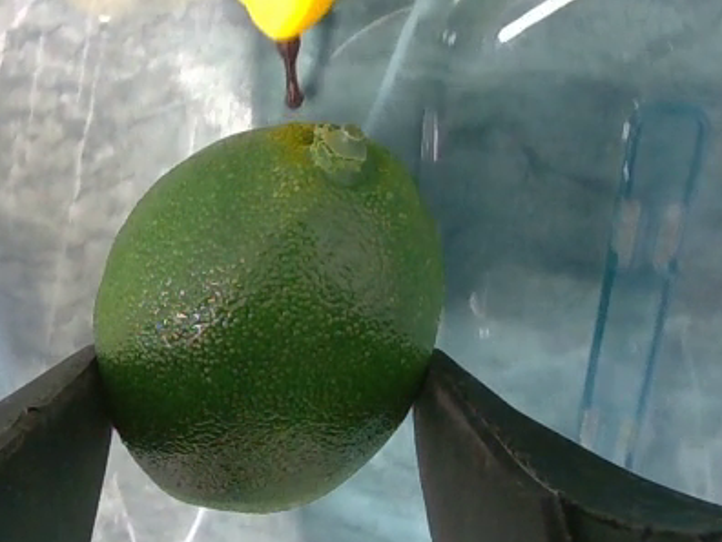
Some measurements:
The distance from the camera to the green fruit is 10.9 cm.
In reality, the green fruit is 6.0 cm wide.
